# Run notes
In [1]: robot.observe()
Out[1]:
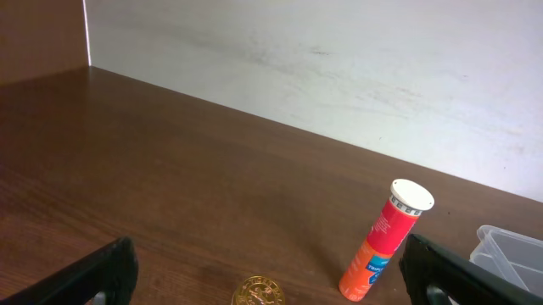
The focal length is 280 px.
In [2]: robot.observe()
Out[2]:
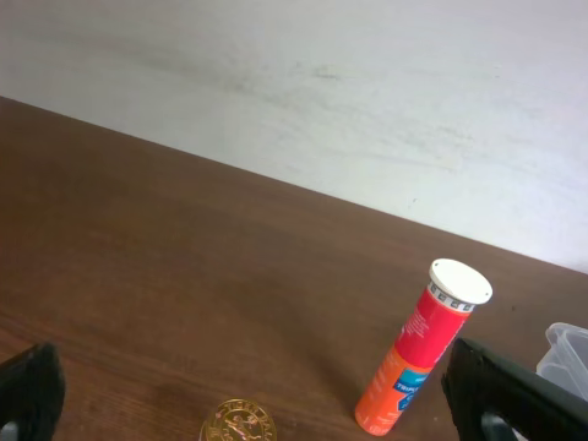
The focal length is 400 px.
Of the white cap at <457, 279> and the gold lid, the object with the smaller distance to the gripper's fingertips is the white cap.
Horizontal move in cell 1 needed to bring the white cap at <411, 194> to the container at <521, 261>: right.
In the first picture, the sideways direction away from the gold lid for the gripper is right.
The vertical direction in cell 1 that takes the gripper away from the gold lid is up.
